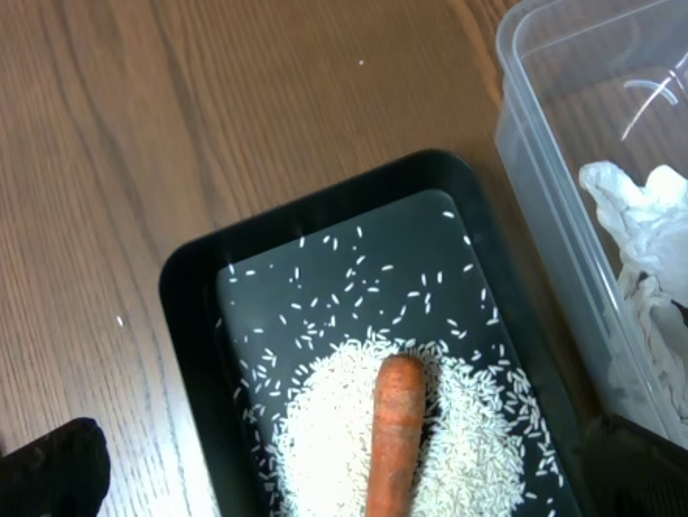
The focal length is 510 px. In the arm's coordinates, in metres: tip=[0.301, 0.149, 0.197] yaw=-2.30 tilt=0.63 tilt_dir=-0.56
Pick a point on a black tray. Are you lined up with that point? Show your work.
Black tray: pixel (393, 201)
Going straight down, the gripper lands at: (379, 383)
Gap right in the picture ≈ 0.008 m
Gap up in the picture ≈ 0.108 m
Picture right, in the arm's axes = (cos(yaw), sin(yaw)) = (cos(-2.30), sin(-2.30)) = (-0.666, -0.746)
Picture up, in the arm's axes = (-sin(yaw), cos(yaw)) = (0.746, -0.666)
Move = gap right × picture right + gap up × picture up = 0.008 × (-0.666, -0.746) + 0.108 × (0.746, -0.666) = (0.075, -0.078) m
Target = tip + move = (0.301, 0.149) + (0.075, -0.078) = (0.376, 0.071) m
Length of the move = √(0.075² + (-0.078)²) = 0.108 m
Lined up (within 0.02 m)? 0.108 ≥ 0.02, so no
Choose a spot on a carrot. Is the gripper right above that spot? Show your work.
Carrot: pixel (400, 390)
Going straight down, the gripper lands at: (379, 383)
Gap right in the picture ≈ 0.012 m
Gap up in the picture ≈ -0.003 m
Picture right, in the arm's axes = (cos(yaw), sin(yaw)) = (cos(-2.30), sin(-2.30)) = (-0.666, -0.746)
Picture up, in the arm's axes = (-sin(yaw), cos(yaw)) = (0.746, -0.666)
Move = gap right × picture right + gap up × picture up = 0.012 × (-0.666, -0.746) + (-0.003) × (0.746, -0.666) = (-0.010, -0.007) m
Target = tip + move = (0.301, 0.149) + (-0.010, -0.007) = (0.291, 0.142) m
Length of the move = √((-0.010)² + (-0.007)²) = 0.012 m
Lined up (within 0.02 m)? 0.012 < 0.02, so yes
